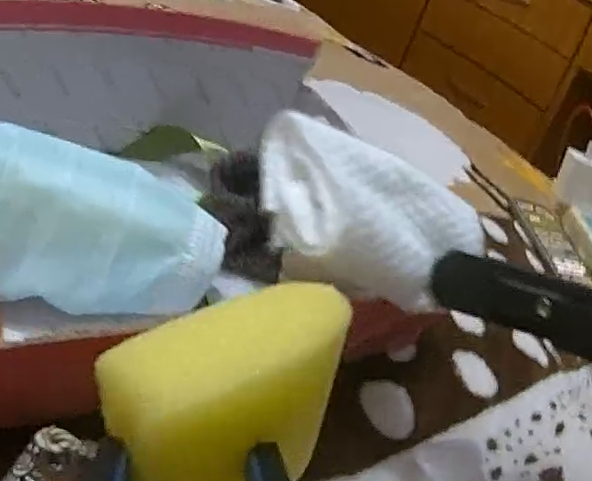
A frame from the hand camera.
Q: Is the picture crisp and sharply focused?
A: No, it looks rather soft and blurry, with fine details smeared.
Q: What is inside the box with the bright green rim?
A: The box's rim is red or pinkish rather than bright green, and a pale blue face mask is among the things in it.
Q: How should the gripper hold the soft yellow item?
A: Squeeze it gently but firmly enough that it doesn't slip, since it is soft and will compress.
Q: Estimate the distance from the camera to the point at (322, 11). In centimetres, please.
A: It's about 188.1 cm away.
